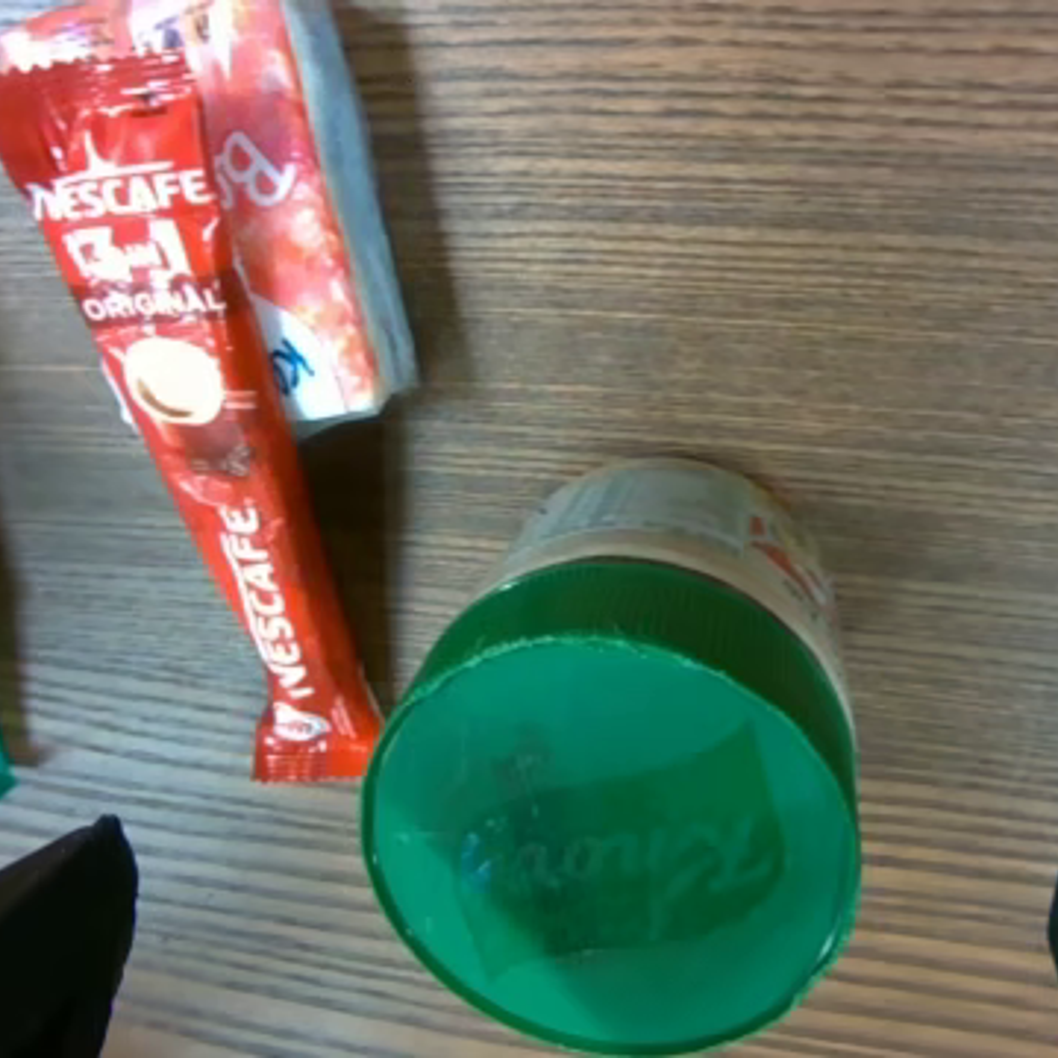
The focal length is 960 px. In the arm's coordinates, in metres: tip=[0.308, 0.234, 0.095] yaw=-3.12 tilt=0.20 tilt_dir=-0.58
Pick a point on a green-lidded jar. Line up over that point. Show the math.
Green-lidded jar: at (612, 841)
Going straight down, the gripper lands at: (623, 757)
Gap right in the image ≈ -0.001 m
Gap up in the image ≈ -0.013 m
Image right, in the arm's axes = (cos(yaw), sin(yaw)) = (cos(-3.12), sin(-3.12)) = (-1.000, -0.022)
Image up, in the arm's axes = (-sin(yaw), cos(yaw)) = (0.022, -1.000)
Move = gap right × image right + gap up × image up = -0.001 × (-1.000, -0.022) + (-0.013) × (0.022, -1.000) = (0.001, 0.013) m
Target = tip + move = (0.308, 0.234) + (0.001, 0.013) = (0.309, 0.247) m
Distance to move = √(0.001² + 0.013²) = 0.013 m
Lined up before the move (within 0.02 m)? 0.013 < 0.02, so yes
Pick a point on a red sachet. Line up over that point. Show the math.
Red sachet: at (95, 127)
Going straight down, the gripper lands at: (623, 757)
Gap right in the image ≈ -0.088 m
Gap up in the image ≈ 0.075 m
Image right, in the arm's axes = (cos(yaw), sin(yaw)) = (cos(-3.12), sin(-3.12)) = (-1.000, -0.022)
Image up, in the arm's axes = (-sin(yaw), cos(yaw)) = (0.022, -1.000)
Move = gap right × image right + gap up × image up = -0.088 × (-1.000, -0.022) + 0.075 × (0.022, -1.000) = (0.090, -0.073) m
Target = tip + move = (0.308, 0.234) + (0.090, -0.073) = (0.398, 0.161) m
Distance to move = √(0.090² + (-0.073)²) = 0.116 m
Lined up before the move (within 0.02 m)? 0.116 ≥ 0.02, so no
